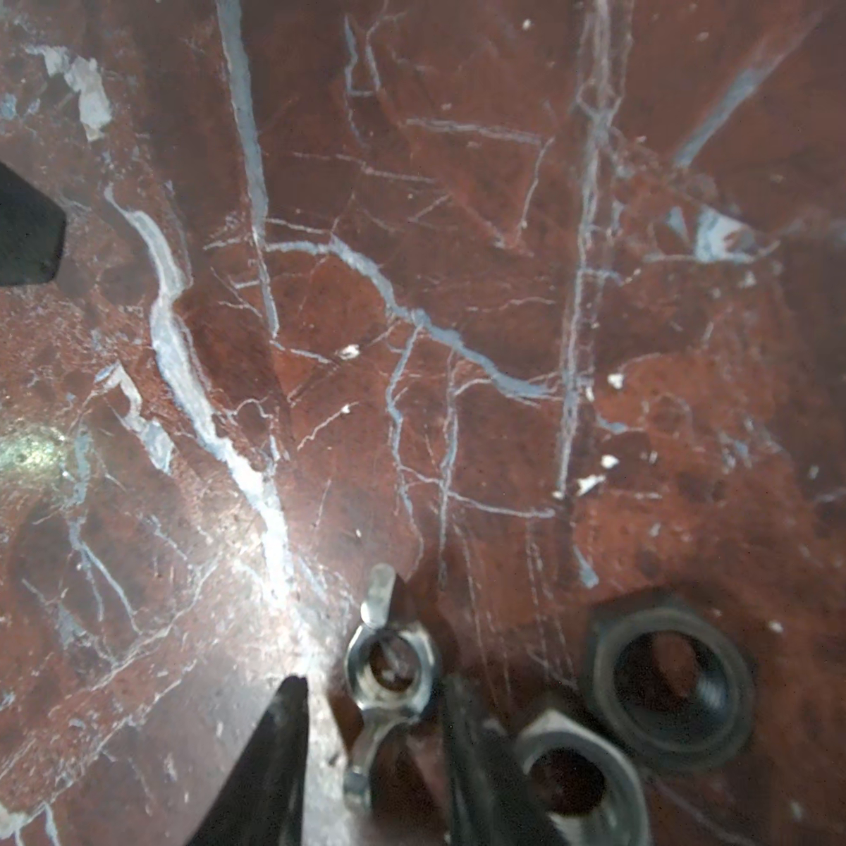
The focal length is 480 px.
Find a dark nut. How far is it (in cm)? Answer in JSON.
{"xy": [685, 732], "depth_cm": 7.6}
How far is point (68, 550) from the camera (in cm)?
13.2
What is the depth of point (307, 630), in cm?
10.9
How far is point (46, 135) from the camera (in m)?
0.16
